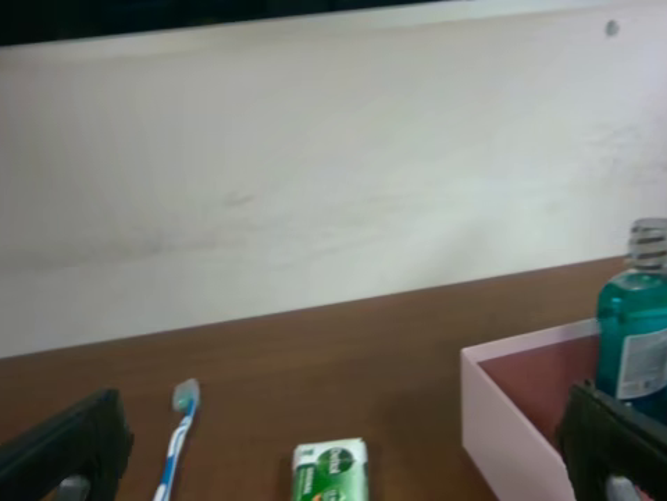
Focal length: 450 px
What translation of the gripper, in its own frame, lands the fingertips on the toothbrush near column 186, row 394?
left 0.165 metres; down 0.264 metres; forward 0.280 metres
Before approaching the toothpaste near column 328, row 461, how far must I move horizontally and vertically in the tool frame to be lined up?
left 0.013 metres; down 0.215 metres
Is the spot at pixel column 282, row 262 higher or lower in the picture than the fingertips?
higher
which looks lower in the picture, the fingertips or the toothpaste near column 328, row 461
the toothpaste near column 328, row 461
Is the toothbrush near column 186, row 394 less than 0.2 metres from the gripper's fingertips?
no
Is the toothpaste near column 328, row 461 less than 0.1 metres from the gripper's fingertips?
no
